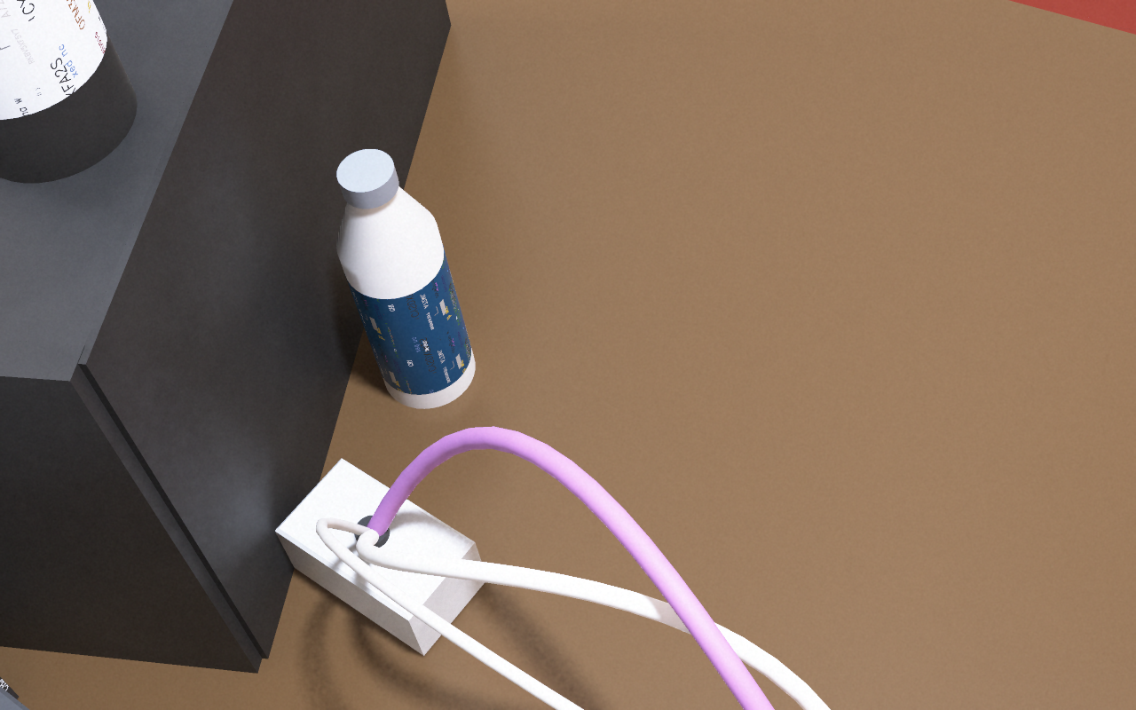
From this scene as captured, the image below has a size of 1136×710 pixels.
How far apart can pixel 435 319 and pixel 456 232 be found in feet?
0.492

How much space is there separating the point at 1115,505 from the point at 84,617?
55.0 centimetres

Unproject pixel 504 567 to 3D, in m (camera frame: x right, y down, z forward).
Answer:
(-0.027, 0.090, 0.675)

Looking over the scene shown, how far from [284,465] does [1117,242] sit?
20.10 inches

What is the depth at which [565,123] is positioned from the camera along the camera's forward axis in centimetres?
107.2

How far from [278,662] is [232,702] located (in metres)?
0.032

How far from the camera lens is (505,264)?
1.006 m

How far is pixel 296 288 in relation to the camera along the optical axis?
870 mm

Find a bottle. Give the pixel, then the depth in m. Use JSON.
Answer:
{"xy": [402, 285], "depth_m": 0.854}

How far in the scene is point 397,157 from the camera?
40.76 inches

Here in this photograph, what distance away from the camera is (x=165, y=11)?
0.763 metres

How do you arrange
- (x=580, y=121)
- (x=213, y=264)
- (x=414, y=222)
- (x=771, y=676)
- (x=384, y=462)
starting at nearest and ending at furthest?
1. (x=771, y=676)
2. (x=213, y=264)
3. (x=414, y=222)
4. (x=384, y=462)
5. (x=580, y=121)

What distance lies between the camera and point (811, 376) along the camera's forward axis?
929mm

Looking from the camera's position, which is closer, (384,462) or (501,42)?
(384,462)

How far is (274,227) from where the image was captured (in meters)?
0.833

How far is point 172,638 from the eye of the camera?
83.8 cm

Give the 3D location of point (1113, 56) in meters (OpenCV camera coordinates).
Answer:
(0.359, -0.197, 1.050)

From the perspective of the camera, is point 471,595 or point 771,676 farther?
point 471,595
